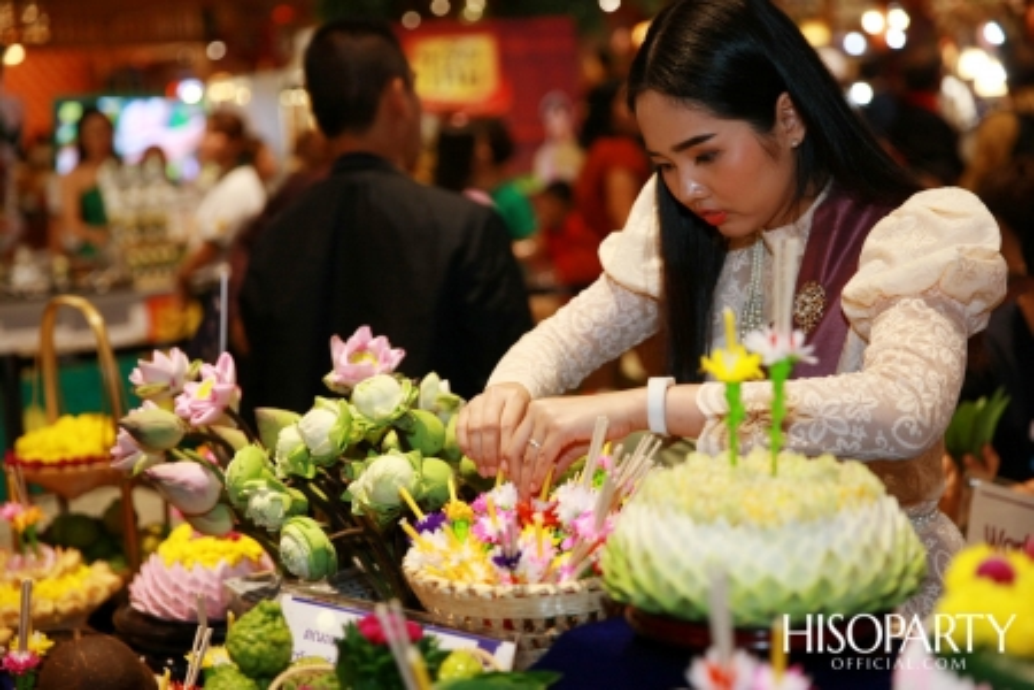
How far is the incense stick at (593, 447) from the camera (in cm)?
140.4
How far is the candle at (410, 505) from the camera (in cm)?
145.9
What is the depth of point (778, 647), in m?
0.875
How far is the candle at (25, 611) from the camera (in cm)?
156.1
